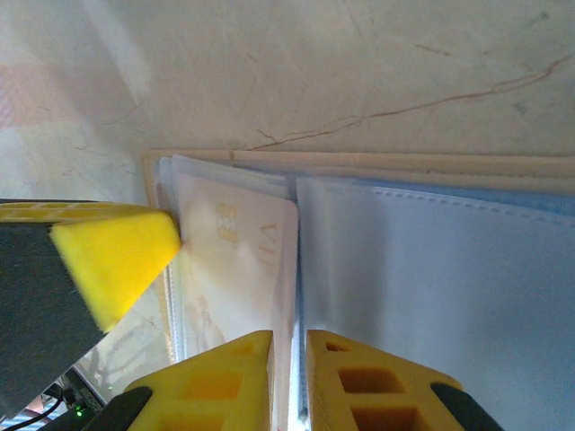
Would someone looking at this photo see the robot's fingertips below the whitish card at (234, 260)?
yes
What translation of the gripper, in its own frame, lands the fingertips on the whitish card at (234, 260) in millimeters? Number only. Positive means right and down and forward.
(-18, -7, 32)
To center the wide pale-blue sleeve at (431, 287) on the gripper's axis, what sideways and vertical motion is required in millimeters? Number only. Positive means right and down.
(31, -25)
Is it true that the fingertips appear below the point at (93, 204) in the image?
yes
